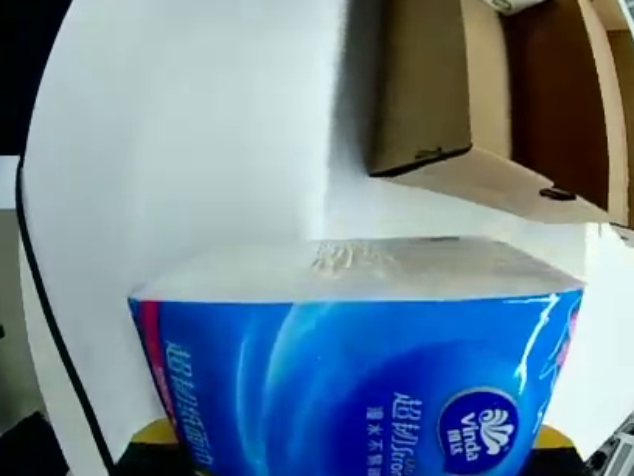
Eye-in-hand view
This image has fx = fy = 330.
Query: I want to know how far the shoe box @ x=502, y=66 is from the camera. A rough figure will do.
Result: 241 mm
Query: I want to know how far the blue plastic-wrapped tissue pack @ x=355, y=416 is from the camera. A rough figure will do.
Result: 55 mm
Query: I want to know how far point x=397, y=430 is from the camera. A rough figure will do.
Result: 54 mm
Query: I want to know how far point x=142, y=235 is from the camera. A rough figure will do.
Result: 163 mm
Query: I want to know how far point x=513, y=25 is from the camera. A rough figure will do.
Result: 237 mm
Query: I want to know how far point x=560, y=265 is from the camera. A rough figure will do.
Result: 277 mm
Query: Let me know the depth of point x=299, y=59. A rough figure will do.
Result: 187 mm
